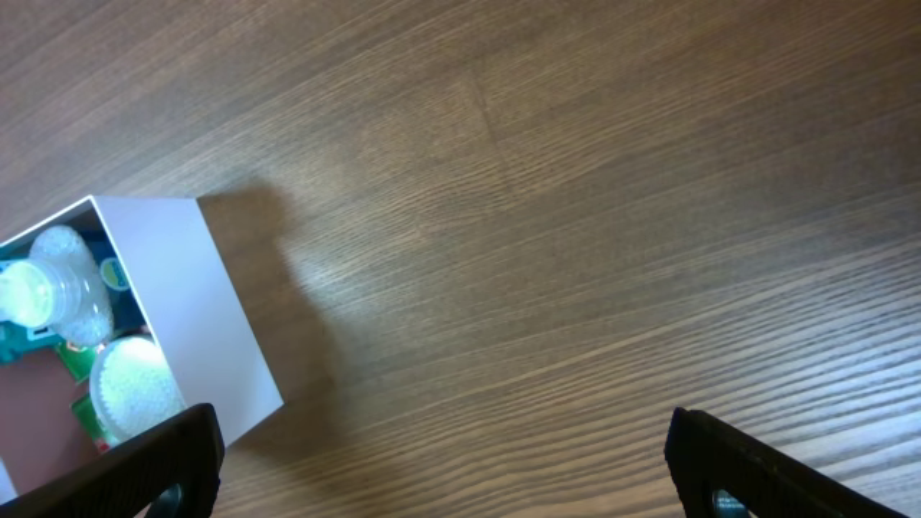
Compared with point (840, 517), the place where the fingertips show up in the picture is higher.
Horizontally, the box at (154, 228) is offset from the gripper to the left.
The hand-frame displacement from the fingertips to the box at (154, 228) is 22.2 cm left, 5.0 cm down and 24.4 cm forward.
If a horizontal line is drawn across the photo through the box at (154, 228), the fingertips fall below it.
